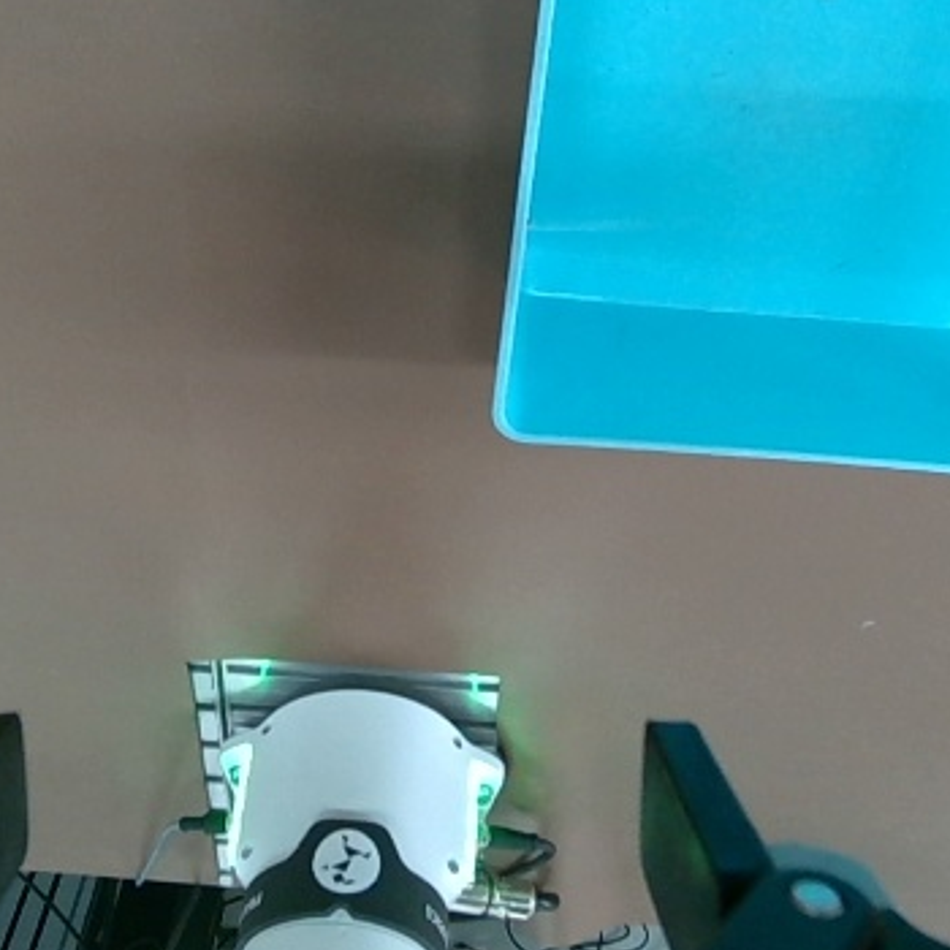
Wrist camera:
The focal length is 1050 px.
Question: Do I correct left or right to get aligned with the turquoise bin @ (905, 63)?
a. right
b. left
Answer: a

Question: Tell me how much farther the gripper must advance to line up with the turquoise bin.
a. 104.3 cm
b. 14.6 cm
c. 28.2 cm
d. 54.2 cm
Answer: c

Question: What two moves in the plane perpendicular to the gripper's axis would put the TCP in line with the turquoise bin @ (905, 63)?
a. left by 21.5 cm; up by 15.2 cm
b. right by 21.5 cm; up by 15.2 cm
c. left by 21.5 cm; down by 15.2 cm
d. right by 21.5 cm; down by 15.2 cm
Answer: b

